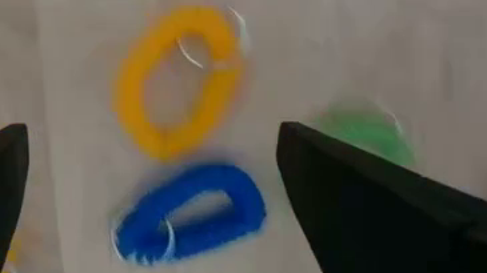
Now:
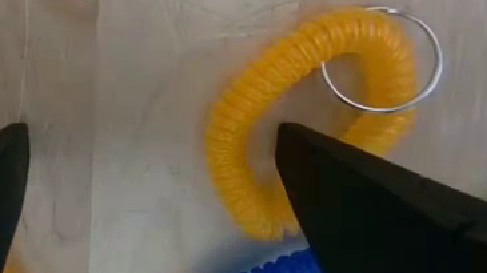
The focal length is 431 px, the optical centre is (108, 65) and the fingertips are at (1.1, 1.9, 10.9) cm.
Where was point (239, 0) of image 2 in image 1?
[122, 8]
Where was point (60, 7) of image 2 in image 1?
[18, 25]
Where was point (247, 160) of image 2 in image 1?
[144, 110]
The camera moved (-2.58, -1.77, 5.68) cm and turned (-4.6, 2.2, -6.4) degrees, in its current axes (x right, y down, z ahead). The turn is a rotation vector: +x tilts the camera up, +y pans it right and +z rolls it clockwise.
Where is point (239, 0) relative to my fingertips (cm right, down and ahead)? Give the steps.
Same point in image 1: (122, 8)
Lens distortion: small
With the camera's turn undone = (122, 8) rotated by (4.6, -2.2, 6.4) degrees = (114, -27)
Shift in x = 114 - 239 = -125 px
Pixels from centre = 114 - 108 = 6 px
Depth = (focal length * move right - pixels from centre * move ahead) / shift = (431 * (-2.58) - 6 * 5.68) / (-125) = (-1111.98 - 34.08) / (-125) = -1146.06 / (-125) = 9.2 cm
Right of the camera = (x - centre x) * depth / focal length = (239 - 108) * 9.2 / 431 = 2.8 cm
Down from the camera = (y - centre y) * depth / focal length = (0 - 65) * 9.2 / 431 = -1.4 cm
Offset = (right, down, depth) - fingertips = (2.8, -1.4, 9.2) - (1.1, 1.9, 10.9) = (1.7, -3.3, -1.7) cm
Between the fingers? no
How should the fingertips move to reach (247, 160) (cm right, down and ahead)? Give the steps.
Same point in image 1: (144, 110)
Lens distortion: small
With the camera's turn undone = (144, 110) rotated by (4.6, -2.2, 6.4) degrees = (124, 78)
Shift in x = 124 - 247 = -123 px
Pixels from centre = 124 - 108 = 16 px
Depth = (focal length * move right - pixels from centre * move ahead) / shift = (431 * (-2.58) - 16 * 5.68) / (-123) = (-1111.98 - 90.88) / (-123) = -1202.86 / (-123) = 9.8 cm
Right of the camera = (x - centre x) * depth / focal length = (247 - 108) * 9.8 / 431 = 3.2 cm
Down from the camera = (y - centre y) * depth / focal length = (160 - 65) * 9.8 / 431 = 2.2 cm
Offset = (right, down, depth) - fingertips = (3.2, 2.2, 9.8) - (1.1, 1.9, 10.9) = (2.1, 0.3, -1.1) cm
Between the fingers? maybe
